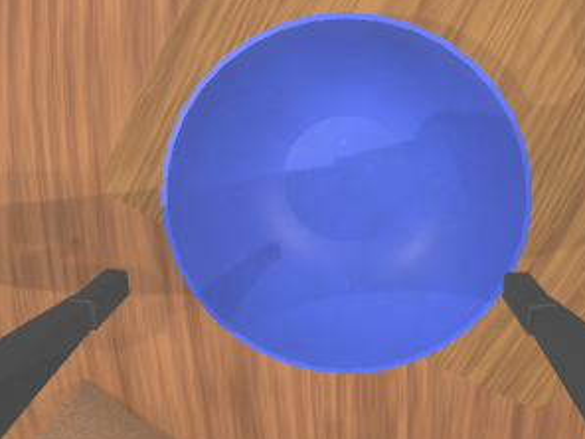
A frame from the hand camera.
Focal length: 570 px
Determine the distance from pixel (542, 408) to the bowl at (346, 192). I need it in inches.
8.2 inches.

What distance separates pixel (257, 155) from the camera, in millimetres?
322 millimetres.

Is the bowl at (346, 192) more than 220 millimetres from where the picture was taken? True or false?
True.

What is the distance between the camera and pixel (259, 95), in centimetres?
29.8 centimetres.

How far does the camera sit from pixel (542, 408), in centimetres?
36.1 centimetres.

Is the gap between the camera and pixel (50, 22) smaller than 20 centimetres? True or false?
False.

